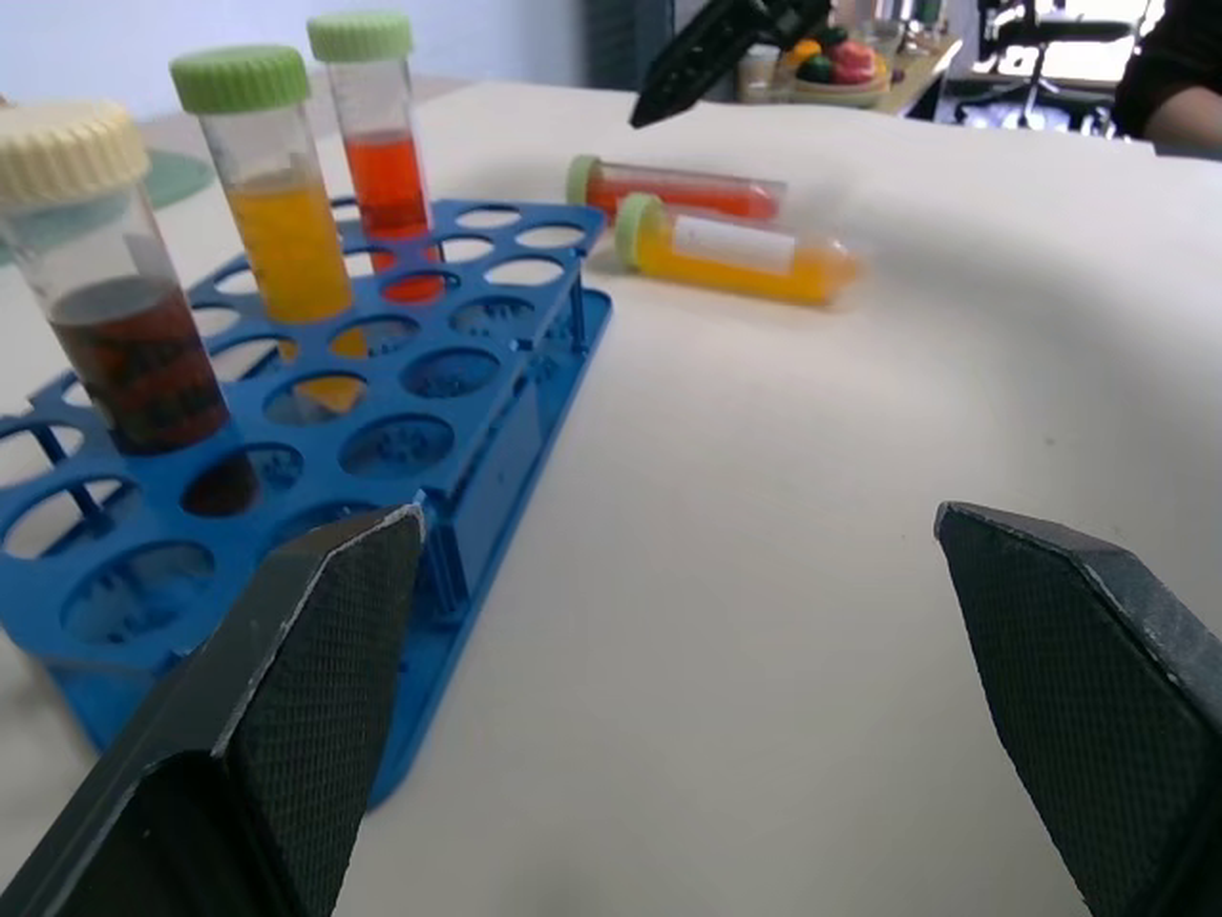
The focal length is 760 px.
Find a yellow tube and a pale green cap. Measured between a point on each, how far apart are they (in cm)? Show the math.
Yellow tube: pixel (697, 249), depth ≈ 34.8 cm
Pale green cap: pixel (379, 33), depth ≈ 25.1 cm
Difference across the image ≈ 12.7 cm
Depth difference = 34.8 − 25.1 = 9.7 cm
Total distance = √(difference across the image² + depth difference²) = √(12.7² + 9.7²) = 16.0 cm
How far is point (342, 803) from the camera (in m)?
0.073
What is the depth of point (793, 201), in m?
0.441
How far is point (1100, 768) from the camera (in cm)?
6.7
